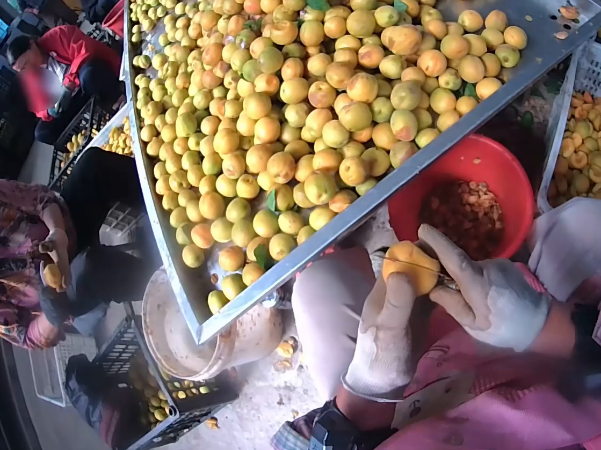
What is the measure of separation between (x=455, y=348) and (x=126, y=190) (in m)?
1.284

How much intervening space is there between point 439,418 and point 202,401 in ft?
2.771

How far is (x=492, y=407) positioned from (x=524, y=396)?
3.5cm

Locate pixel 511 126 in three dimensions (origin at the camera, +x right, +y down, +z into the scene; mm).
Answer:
(599, -283, 776)

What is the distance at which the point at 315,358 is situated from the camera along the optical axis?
44.9 cm

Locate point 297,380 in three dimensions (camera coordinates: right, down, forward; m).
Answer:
(-0.031, 0.463, 0.908)

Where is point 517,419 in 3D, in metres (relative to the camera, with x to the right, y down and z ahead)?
(0.160, 0.165, 0.188)

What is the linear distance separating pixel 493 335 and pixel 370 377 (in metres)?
0.117

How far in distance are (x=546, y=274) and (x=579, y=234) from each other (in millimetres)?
87

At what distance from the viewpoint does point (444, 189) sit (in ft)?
2.644

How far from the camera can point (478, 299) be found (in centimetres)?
24.6

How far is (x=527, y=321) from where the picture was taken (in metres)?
0.238

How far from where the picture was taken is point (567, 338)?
218 millimetres

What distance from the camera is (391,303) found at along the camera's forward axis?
25.7 cm

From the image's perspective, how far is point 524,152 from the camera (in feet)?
2.645

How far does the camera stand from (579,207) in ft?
1.142

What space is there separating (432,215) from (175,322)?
0.773 meters

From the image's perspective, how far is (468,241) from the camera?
72.1cm
